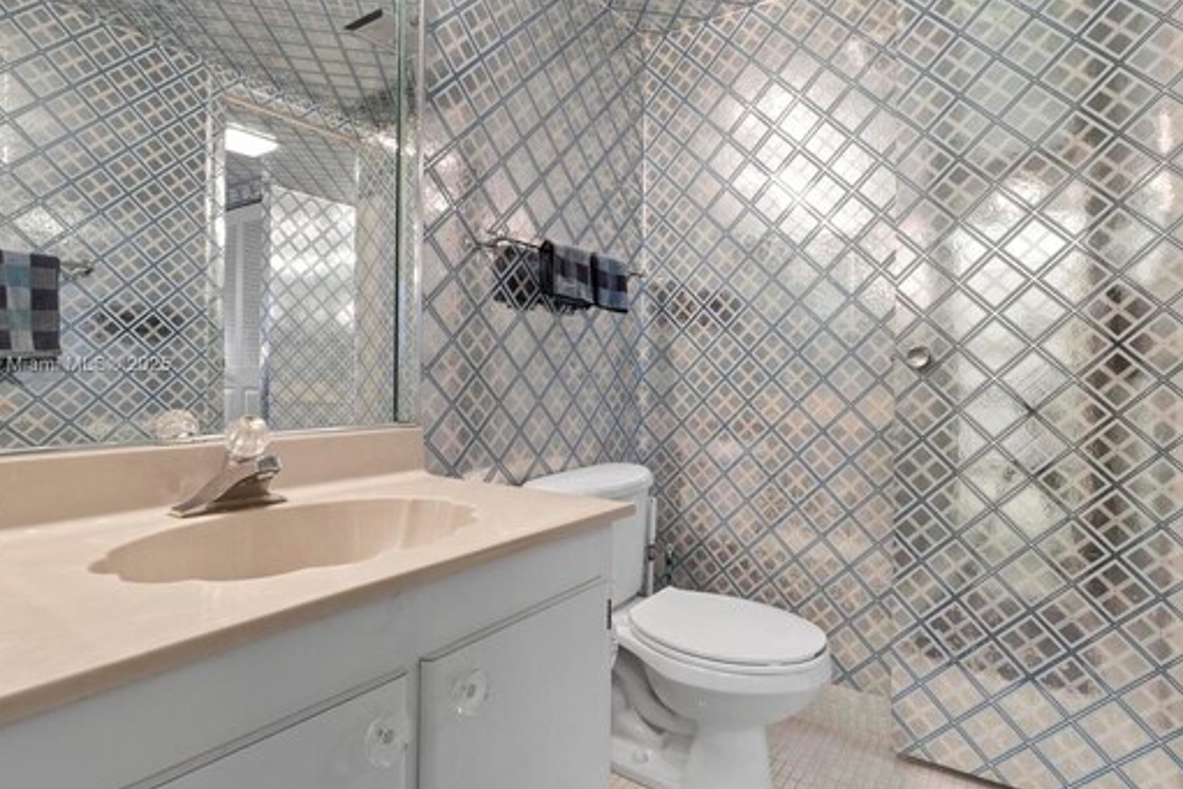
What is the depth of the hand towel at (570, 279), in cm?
190.2
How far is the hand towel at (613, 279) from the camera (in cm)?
206.6
